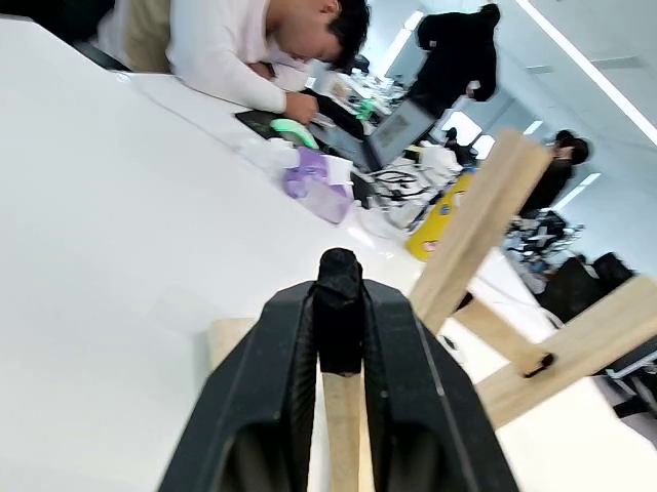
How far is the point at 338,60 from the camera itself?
95.8cm

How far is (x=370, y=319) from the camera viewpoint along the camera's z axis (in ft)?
0.244

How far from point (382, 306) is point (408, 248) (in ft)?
2.122

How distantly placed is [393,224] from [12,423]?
71.4cm

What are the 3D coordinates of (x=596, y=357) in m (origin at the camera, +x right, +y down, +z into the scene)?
(0.196, 0.067, 0.232)

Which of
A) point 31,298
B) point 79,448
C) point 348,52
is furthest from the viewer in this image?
point 348,52

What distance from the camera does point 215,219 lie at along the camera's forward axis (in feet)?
1.189

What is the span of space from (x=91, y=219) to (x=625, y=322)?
1.408 feet

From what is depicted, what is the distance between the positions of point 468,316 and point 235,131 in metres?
0.552

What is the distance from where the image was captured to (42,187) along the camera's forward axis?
25.8cm

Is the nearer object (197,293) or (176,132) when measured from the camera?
(197,293)

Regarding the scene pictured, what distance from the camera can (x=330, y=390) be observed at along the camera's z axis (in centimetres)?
9.6

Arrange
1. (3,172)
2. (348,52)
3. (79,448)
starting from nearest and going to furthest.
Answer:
(79,448)
(3,172)
(348,52)

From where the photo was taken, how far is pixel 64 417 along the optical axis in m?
0.163

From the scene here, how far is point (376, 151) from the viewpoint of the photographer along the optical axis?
3.518 feet

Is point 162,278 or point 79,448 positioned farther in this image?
point 162,278

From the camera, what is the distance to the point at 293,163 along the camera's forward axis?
0.550 m

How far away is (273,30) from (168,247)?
0.905 meters

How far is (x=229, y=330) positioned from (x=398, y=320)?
0.222 metres

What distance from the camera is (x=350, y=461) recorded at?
0.373ft

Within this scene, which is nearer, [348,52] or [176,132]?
[176,132]

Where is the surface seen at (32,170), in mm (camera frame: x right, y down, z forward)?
(-259, -83, 263)

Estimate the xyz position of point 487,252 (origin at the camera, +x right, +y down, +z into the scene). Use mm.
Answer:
(95, -10, 194)
